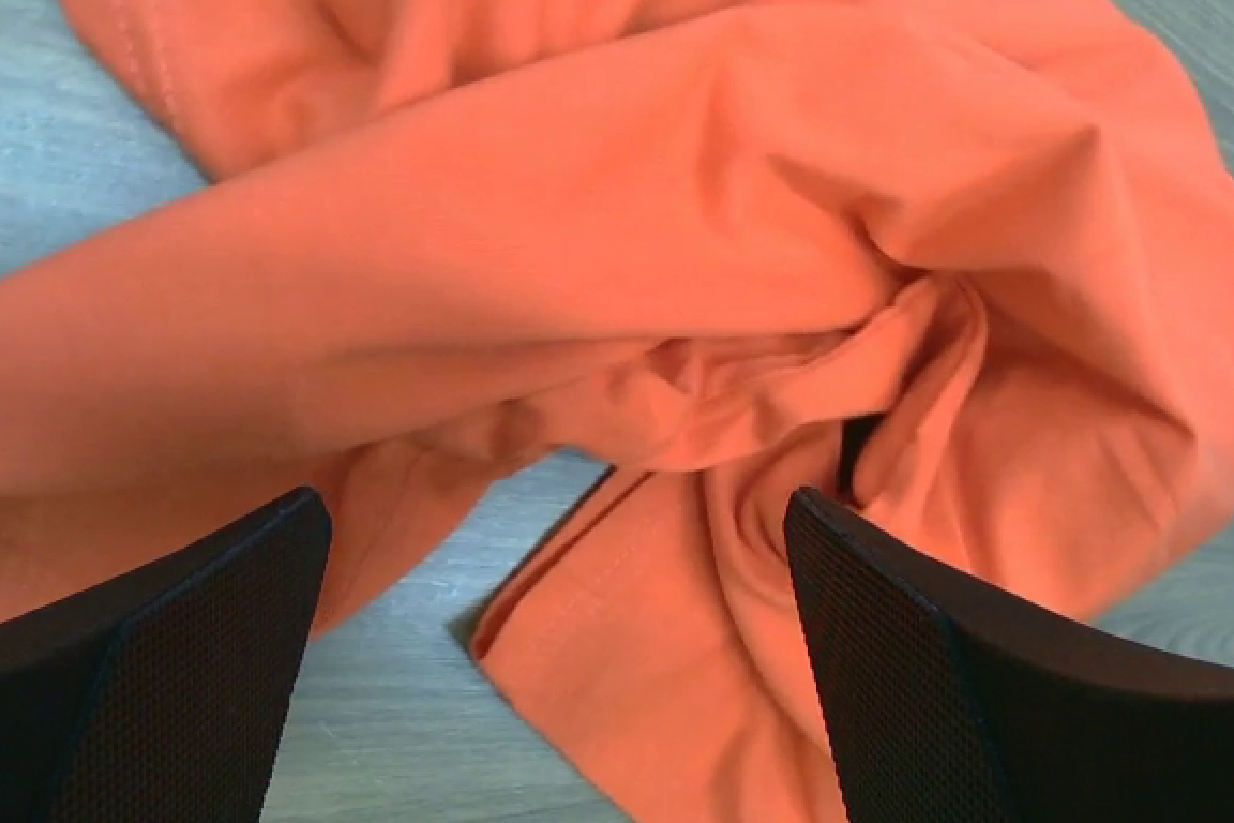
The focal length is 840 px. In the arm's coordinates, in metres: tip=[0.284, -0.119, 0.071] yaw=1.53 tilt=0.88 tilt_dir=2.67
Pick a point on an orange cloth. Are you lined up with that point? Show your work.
Orange cloth: at (669, 178)
Going straight down, the gripper lands at: (474, 473)
Gap right in the picture ≈ 0.039 m
Gap up in the picture ≈ 0.064 m
Picture right, in the arm's axes = (cos(yaw), sin(yaw)) = (cos(1.53), sin(1.53)) = (0.041, 0.999)
Picture up, in the arm's axes = (-sin(yaw), cos(yaw)) = (-0.999, 0.041)
Move = gap right × picture right + gap up × picture up = 0.039 × (0.041, 0.999) + 0.064 × (-0.999, 0.041) = (-0.062, 0.042) m
Target = tip + move = (0.284, -0.119) + (-0.062, 0.042) = (0.222, -0.077) m
Distance to move = √((-0.062)² + 0.042²) = 0.075 m
Lined up (within 0.02 m)? 0.075 ≥ 0.02, so no
